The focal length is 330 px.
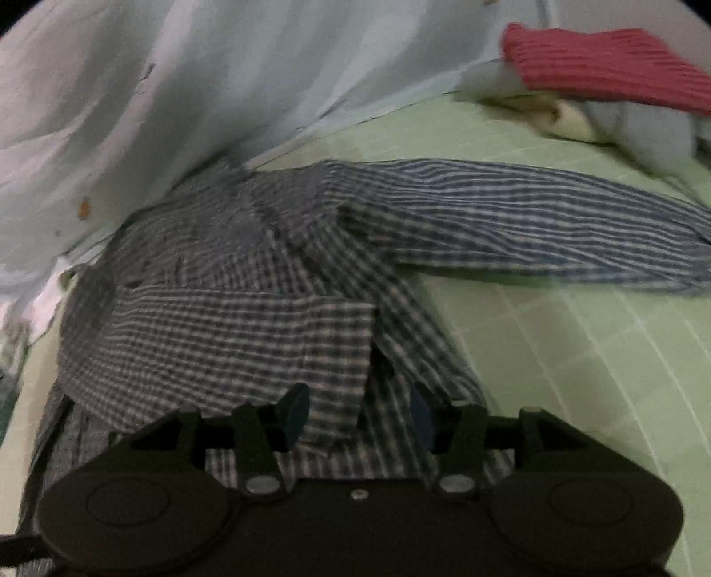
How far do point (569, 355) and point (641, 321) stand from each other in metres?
0.06

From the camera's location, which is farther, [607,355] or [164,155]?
[164,155]

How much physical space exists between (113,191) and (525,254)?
62.2cm

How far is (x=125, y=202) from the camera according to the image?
1.515 feet

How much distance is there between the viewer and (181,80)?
0.34 meters

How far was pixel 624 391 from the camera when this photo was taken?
0.468 ft

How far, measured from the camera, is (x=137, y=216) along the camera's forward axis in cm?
39.4

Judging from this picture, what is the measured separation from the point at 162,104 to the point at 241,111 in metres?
0.13

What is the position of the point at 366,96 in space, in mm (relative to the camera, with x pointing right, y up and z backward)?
(6, 318, -430)

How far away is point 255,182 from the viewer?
0.41 meters

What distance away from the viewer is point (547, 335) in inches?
7.17

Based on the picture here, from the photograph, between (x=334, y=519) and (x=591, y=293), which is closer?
(x=334, y=519)

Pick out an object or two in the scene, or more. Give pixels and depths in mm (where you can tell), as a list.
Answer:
- green mat (577, 355): 167 mm
- red knit cloth (609, 61)

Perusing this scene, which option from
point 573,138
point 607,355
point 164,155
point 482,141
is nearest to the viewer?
point 607,355

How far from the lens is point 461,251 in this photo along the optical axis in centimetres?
22.7

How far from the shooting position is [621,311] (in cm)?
17.0

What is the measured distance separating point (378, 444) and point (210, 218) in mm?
351

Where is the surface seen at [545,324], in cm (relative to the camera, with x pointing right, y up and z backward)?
(11.7, -1.2, -18.7)
